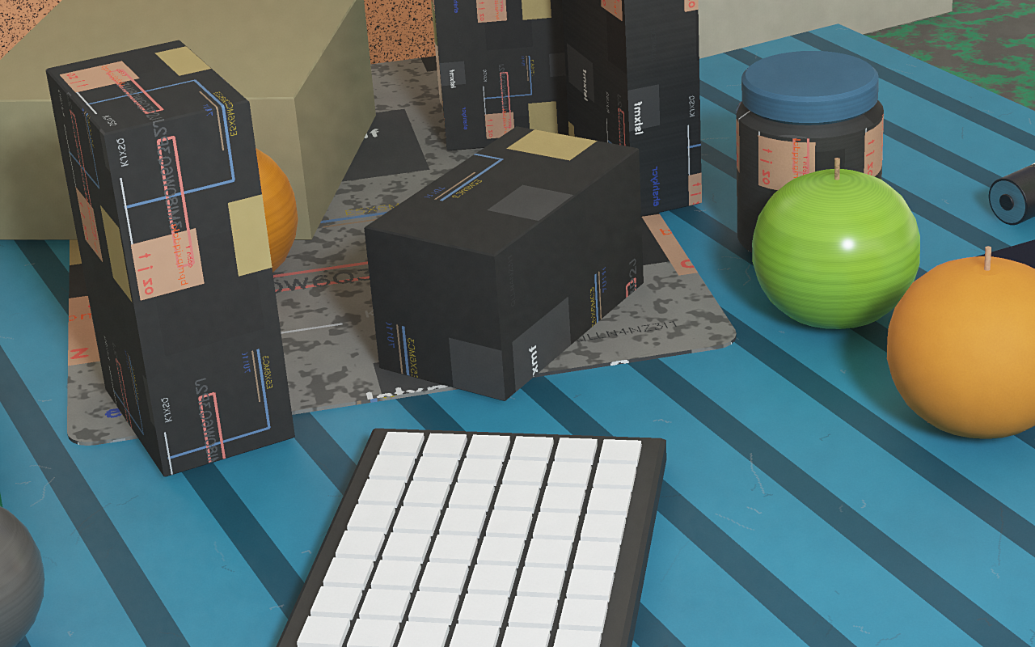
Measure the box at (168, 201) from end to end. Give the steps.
Real size ≈ 18.5 cm
Edges: (140, 48), (217, 460)
Size in the image = sqrt((217 - 140)^2 + (460 - 48)^2) = 419 px
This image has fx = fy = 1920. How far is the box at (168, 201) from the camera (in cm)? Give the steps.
Depth = focal length * real size / size in the image = 1920 * 18.5 / 419 = 84.8 cm
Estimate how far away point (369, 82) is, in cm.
118.8
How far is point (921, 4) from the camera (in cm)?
394.6
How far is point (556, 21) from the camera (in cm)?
111.8
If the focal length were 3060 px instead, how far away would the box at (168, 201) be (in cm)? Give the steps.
Depth = focal length * real size / size in the image = 3060 * 18.5 / 419 = 135.1 cm
